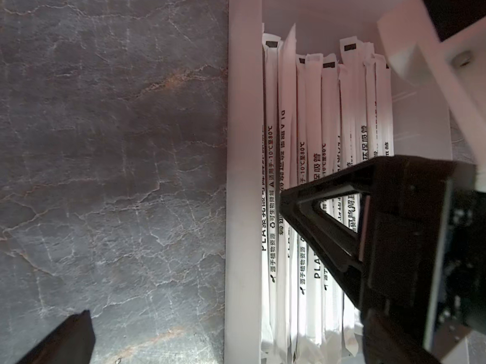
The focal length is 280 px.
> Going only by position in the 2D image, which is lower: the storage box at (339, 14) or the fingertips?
the fingertips
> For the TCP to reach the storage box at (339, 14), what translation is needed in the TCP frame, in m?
right 0.108 m; up 0.087 m; forward 0.237 m
